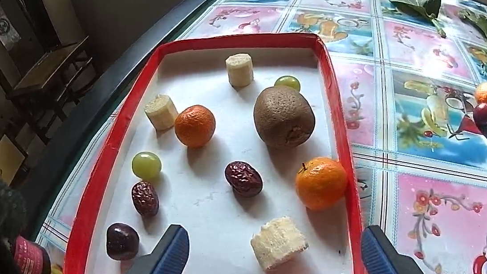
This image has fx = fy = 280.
### Using clock directions with 12 straight ahead, is the red-rimmed white tray located at x=342, y=141 nearer 3 o'clock or 9 o'clock for someone in front of the camera facing it?
1) 3 o'clock
2) 9 o'clock
2) 9 o'clock

### Suppose the brown kiwi located at x=283, y=117 is dragged straight away from the chair located at x=51, y=68. Which way does it move in the camera's view, right or left?
1) right
2) left
1) right

### If both were the same real size, which would look smaller in the photo: the chair located at x=51, y=68 or the brown kiwi located at x=283, y=117?
1) the chair
2) the brown kiwi
1) the chair

### The gripper is over the chair located at x=51, y=68 and must go to the brown kiwi located at x=283, y=117. Which way across the image should it move, right or left?
1) right
2) left
1) right

### If the camera focused exactly on the chair located at x=51, y=68, would the brown kiwi located at x=283, y=117 be blurred because it lies in front of the focus or behind the focus?
1) behind the focus
2) in front of the focus
2) in front of the focus

### For a person standing where the camera is and facing the same way, which hand, left or right, is farther from the red-rimmed white tray located at x=342, y=141?
1) left
2) right
1) left

